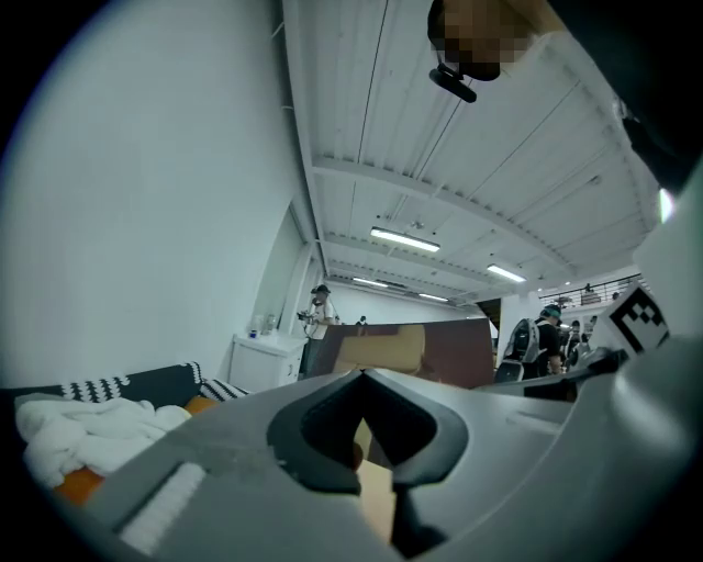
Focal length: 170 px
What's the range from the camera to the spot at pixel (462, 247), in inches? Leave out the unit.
112.3
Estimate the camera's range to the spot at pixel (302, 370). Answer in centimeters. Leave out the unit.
202.0
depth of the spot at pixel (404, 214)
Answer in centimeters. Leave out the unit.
241.6
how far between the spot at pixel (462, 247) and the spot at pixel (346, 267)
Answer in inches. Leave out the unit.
119.8
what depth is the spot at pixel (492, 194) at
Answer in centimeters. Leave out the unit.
159.2
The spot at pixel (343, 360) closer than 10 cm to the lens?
no
